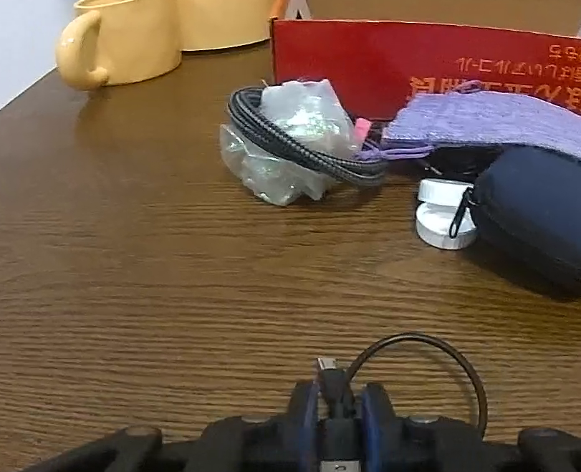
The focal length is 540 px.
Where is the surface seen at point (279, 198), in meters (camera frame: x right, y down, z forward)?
(-0.005, -0.018, 0.258)

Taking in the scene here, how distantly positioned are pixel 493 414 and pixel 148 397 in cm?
11.7

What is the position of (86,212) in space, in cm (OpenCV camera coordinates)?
(-11.1, -1.4, 27.6)

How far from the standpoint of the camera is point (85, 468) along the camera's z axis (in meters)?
0.082

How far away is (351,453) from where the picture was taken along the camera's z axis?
12.1cm

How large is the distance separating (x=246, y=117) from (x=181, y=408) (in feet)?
0.422

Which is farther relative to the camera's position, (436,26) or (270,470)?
(436,26)

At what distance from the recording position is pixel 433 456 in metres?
0.086

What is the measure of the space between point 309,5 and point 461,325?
1.361ft

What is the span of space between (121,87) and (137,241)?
9.55 inches

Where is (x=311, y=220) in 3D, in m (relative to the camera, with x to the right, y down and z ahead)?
(0.010, -0.007, 0.256)

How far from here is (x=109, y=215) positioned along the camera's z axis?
271mm

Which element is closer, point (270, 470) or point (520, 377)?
point (270, 470)

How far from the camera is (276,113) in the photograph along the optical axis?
24.8 cm

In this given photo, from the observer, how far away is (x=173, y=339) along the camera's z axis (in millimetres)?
198

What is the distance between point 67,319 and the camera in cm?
21.0

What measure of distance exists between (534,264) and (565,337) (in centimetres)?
3.2

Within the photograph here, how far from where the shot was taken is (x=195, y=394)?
0.176 meters

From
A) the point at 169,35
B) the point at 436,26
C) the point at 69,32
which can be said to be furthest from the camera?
the point at 169,35

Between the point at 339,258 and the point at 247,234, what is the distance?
46 millimetres

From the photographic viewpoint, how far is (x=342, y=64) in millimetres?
323

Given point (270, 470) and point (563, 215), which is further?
point (563, 215)

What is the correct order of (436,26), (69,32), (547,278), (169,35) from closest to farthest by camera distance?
(547,278)
(436,26)
(69,32)
(169,35)
